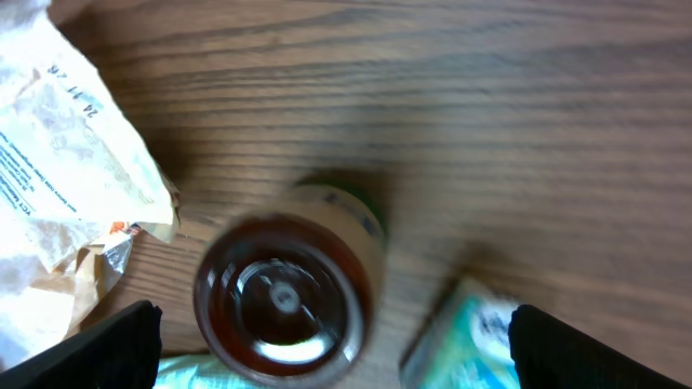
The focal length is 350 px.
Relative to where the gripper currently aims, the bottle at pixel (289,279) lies 1.7 cm left and 0.1 cm up.
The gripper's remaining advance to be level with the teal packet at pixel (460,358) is 4.7 cm.
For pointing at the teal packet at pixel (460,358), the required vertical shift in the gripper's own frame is down.
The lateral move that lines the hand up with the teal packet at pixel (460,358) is 5.5 cm right.
